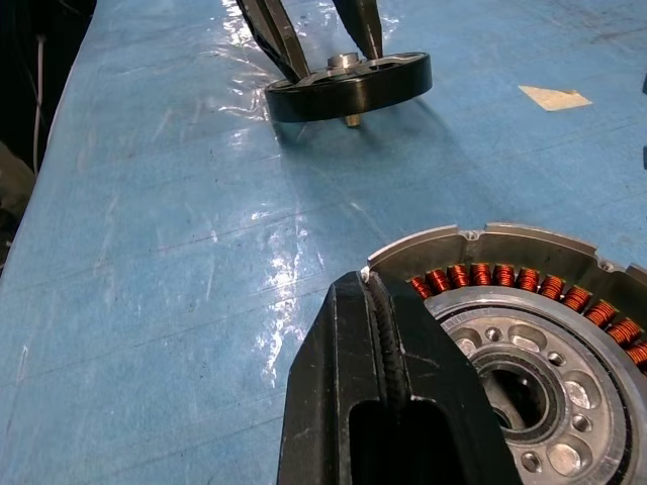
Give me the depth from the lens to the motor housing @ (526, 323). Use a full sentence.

The motor housing @ (526, 323) appears at a camera distance of 10.7cm.

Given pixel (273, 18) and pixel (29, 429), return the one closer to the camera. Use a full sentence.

In the comparison between pixel (273, 18) and pixel (29, 429), the closer to the camera is pixel (29, 429).

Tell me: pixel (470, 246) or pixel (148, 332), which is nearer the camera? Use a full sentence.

Comparing pixel (470, 246) with pixel (148, 332), the nearer to the camera is pixel (470, 246).

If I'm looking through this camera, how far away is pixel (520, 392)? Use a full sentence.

The camera is separated from pixel (520, 392) by 10.4cm.

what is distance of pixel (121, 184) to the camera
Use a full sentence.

Pixel (121, 184) sits 21.3cm from the camera.

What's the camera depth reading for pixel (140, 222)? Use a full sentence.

In camera coordinates, pixel (140, 222) has a depth of 19.2cm.

